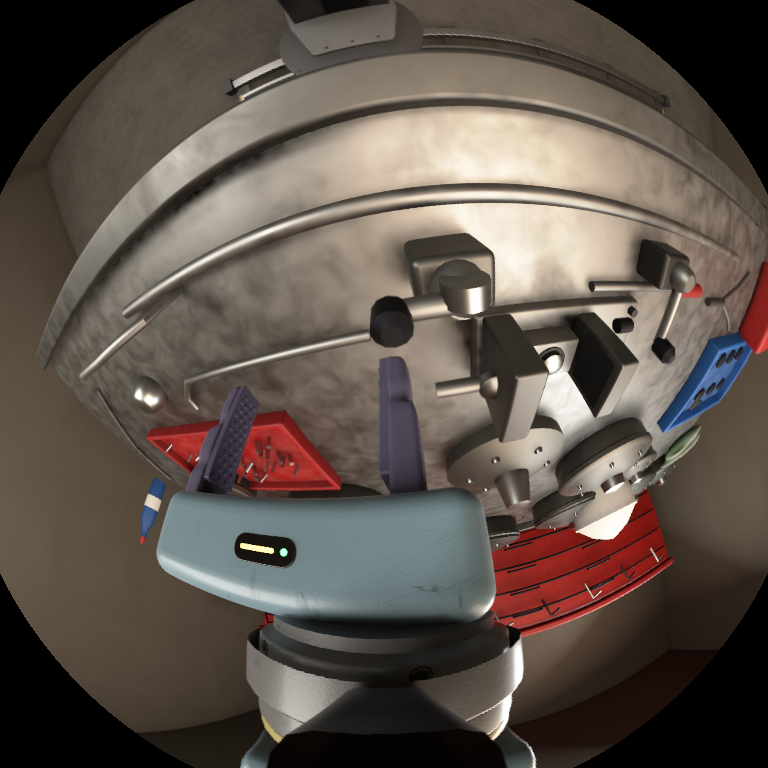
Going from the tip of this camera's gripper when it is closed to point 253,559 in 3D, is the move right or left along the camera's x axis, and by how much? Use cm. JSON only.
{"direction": "left", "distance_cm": 3.0}

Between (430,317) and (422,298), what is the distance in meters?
0.016

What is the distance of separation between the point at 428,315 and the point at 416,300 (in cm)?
1.4

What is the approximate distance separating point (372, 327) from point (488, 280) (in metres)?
0.090

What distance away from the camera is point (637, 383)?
1.348 ft

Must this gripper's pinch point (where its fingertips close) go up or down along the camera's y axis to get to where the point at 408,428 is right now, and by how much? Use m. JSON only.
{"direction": "down", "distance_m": 0.020}

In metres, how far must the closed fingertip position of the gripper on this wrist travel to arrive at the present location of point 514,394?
0.170

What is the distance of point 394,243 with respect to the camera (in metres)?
0.249

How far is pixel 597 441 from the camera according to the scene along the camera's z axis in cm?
52.8

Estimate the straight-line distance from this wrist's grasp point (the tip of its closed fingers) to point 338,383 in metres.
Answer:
0.288

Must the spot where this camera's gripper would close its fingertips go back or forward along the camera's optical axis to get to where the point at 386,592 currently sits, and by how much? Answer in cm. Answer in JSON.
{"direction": "back", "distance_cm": 8.0}

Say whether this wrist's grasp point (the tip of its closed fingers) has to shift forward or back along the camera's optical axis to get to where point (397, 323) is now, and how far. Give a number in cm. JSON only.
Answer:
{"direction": "forward", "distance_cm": 4.9}

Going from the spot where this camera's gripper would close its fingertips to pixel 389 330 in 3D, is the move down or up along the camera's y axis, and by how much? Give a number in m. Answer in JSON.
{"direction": "up", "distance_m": 0.030}

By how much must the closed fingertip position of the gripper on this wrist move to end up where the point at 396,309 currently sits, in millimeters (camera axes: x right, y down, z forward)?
(10, -45, 51)

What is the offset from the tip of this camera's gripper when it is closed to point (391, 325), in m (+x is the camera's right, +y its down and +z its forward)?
(0.006, -0.033, 0.049)

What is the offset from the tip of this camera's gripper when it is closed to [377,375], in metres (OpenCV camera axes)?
(-0.009, -0.007, 0.269)

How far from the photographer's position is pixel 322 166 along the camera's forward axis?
0.184 meters

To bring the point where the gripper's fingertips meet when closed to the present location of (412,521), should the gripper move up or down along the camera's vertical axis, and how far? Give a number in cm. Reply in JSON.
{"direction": "down", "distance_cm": 3.5}

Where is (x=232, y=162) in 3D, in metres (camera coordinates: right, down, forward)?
(-0.142, -0.208, 0.148)

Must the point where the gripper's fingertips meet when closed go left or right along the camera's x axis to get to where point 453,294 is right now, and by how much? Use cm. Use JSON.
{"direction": "right", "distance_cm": 4.9}
